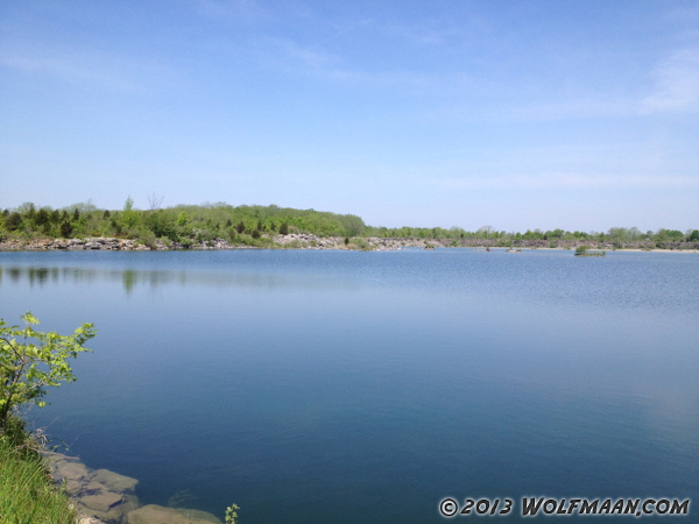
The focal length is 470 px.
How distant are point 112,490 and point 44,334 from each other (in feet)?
6.82

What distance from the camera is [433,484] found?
615 cm

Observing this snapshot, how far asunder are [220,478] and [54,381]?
93.8 inches

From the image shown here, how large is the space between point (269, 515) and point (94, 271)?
32.8m

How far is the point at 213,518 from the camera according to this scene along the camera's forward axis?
5.34m

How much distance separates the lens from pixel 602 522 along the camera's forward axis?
18.5 ft

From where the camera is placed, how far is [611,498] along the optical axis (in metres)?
6.01

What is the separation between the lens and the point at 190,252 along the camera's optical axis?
235 feet

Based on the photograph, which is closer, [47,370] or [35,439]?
[35,439]

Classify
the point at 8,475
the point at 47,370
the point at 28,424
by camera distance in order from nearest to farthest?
the point at 8,475 → the point at 28,424 → the point at 47,370

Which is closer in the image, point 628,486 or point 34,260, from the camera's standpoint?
point 628,486

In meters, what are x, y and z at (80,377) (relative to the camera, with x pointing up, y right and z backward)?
(-2.49, -5.77, -10.17)

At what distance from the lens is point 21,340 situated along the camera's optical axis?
12773 mm

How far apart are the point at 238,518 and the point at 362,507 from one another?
4.76 feet

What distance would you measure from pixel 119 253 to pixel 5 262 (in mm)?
21960

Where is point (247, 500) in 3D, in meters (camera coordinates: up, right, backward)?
(-2.89, -1.24, -5.75)

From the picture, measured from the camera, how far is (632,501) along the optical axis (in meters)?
6.02

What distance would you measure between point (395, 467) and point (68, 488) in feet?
13.5

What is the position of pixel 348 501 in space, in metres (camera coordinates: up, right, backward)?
(-2.92, -0.01, -5.77)

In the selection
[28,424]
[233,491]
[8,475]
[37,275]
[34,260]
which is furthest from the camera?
[34,260]

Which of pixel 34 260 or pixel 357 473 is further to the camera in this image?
pixel 34 260

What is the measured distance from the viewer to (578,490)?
6.14 m

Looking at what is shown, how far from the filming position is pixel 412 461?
21.9ft
